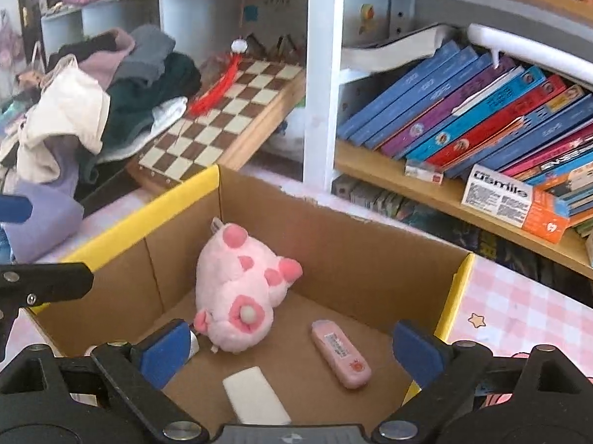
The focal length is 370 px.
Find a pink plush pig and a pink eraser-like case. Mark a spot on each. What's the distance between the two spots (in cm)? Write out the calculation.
Pink plush pig: pixel (241, 293), depth ≈ 28.7 cm
Pink eraser-like case: pixel (341, 354), depth ≈ 28.9 cm
Difference across the image ≈ 9.7 cm
Depth difference = 28.9 − 28.7 = 0.2 cm
Straight-line distance = √(difference across the image² + depth difference²) = √(9.7² + 0.2²) = 9.7 cm
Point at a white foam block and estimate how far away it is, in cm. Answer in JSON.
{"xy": [255, 396], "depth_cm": 23.3}
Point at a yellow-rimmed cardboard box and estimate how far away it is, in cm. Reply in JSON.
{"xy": [455, 298], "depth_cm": 21.0}
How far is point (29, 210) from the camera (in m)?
0.20
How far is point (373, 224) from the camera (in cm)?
27.5
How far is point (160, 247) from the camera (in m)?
0.31
